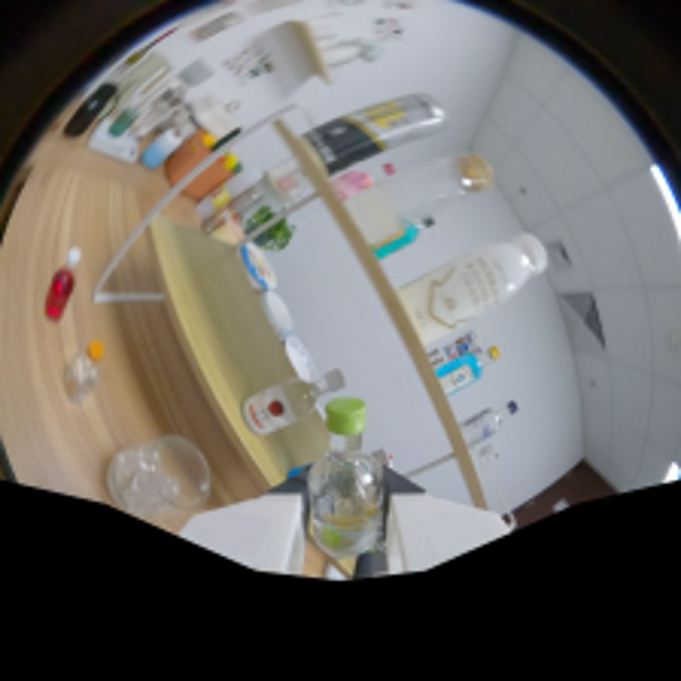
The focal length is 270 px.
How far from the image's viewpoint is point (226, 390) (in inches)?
8.93

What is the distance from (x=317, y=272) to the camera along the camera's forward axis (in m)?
2.010

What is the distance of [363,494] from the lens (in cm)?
10.0

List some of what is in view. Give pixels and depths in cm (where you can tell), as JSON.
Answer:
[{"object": "wider glass bowl", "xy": [159, 472]}, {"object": "white wall", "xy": [345, 302], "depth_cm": 200.8}, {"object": "pale shelf board", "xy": [205, 326], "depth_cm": 24.0}, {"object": "upturned-looking clear glass", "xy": [80, 375]}, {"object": "wooden table", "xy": [62, 229]}, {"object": "small clear bottle", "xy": [348, 484]}]

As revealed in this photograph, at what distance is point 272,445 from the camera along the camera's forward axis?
0.248 meters

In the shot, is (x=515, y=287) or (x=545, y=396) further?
(x=545, y=396)

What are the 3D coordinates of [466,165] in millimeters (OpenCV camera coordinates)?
(114, -160, 179)

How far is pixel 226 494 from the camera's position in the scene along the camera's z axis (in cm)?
32.3

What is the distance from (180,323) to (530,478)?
3.081m

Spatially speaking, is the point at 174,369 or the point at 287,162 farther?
the point at 287,162

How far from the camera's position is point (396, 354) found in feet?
6.549

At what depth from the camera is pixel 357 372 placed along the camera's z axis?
6.735ft

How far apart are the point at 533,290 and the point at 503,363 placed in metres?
0.690

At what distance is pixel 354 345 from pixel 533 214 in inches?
73.10

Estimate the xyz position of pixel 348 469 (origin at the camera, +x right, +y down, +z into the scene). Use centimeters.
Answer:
(0.3, 5.4, 10.3)

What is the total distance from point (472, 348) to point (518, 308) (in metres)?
0.540

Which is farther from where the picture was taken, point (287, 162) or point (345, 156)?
point (287, 162)

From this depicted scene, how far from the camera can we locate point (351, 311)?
2.008m
